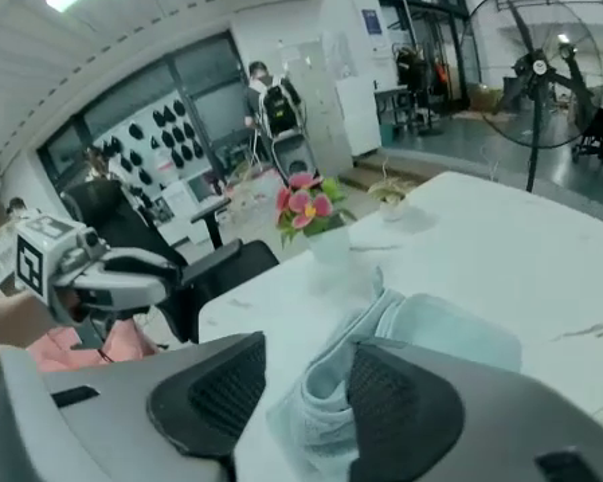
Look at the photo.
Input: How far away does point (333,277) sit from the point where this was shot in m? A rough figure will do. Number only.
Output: 0.3
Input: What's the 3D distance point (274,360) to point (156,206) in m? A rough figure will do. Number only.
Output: 3.5
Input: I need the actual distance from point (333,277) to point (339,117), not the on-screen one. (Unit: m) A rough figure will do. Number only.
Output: 2.7
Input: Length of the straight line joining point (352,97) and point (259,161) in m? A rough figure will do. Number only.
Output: 1.6
